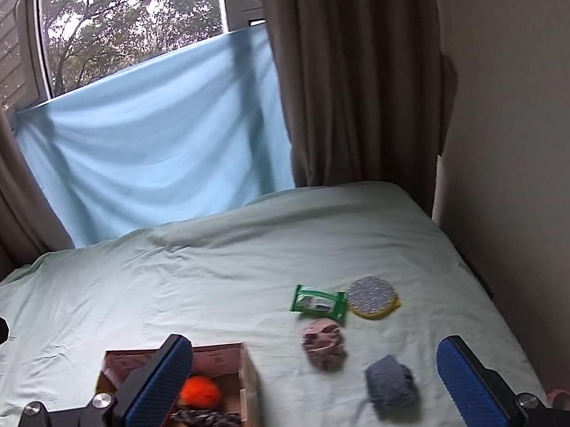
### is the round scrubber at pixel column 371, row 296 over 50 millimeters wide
Yes

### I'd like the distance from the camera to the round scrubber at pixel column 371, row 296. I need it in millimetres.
614 millimeters

